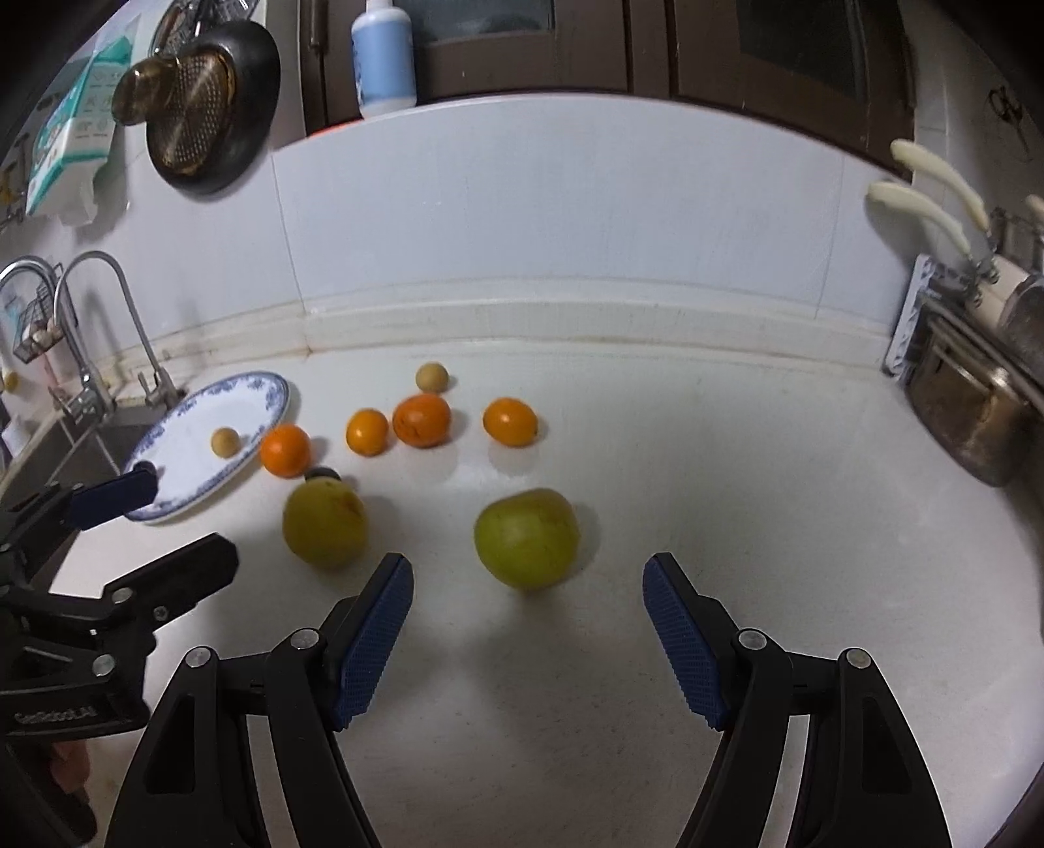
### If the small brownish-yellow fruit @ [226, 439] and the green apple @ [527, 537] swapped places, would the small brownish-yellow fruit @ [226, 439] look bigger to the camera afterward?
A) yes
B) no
A)

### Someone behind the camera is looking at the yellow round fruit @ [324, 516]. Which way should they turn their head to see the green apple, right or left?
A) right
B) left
A)

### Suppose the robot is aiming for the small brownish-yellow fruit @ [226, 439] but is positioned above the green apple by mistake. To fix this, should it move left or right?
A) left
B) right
A)

